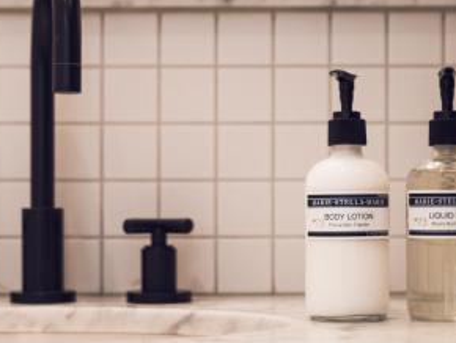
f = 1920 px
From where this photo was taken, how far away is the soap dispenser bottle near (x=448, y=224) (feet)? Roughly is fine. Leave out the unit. 5
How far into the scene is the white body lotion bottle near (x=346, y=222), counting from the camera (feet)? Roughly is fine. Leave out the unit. 5
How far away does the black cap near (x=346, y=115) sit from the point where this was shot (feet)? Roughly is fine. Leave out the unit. 5
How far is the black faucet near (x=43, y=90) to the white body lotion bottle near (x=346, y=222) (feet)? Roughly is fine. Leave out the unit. 1
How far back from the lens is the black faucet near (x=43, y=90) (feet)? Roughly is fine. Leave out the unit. 5
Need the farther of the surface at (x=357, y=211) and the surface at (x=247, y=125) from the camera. surface at (x=247, y=125)
